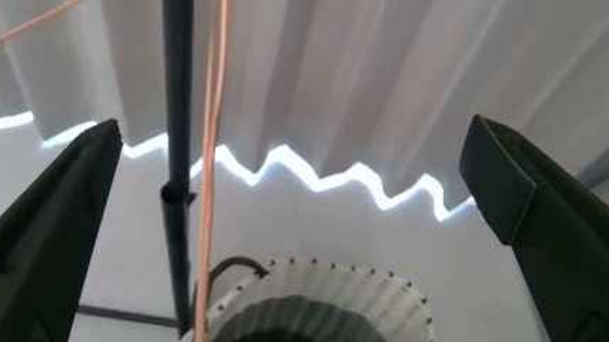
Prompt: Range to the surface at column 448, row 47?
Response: 94.9 cm

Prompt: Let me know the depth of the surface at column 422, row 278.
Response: 128.6 cm

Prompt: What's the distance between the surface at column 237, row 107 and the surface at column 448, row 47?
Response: 50.6 cm

